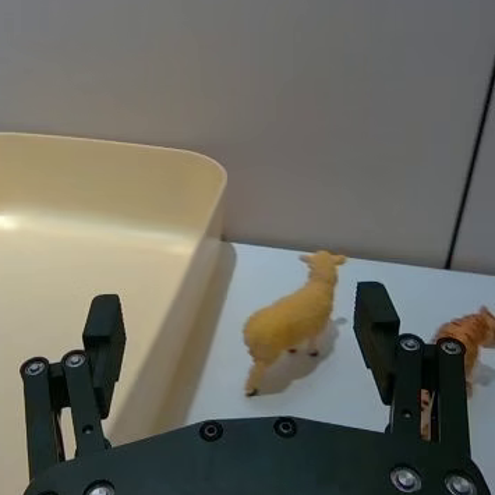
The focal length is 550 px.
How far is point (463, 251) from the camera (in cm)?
45.1
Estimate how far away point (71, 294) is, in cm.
40.5
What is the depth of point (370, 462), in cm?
10.6
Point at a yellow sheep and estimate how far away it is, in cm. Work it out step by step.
Pixel: (290, 321)
Endpoints: (247, 378), (338, 272)
Size in the image = sqrt((338 - 247)^2 + (378 - 272)^2) = 140 px
True size ≈ 8.7 cm
Depth = focal length * true size / size in the image = 550 * 8.7 / 140 = 34.2 cm
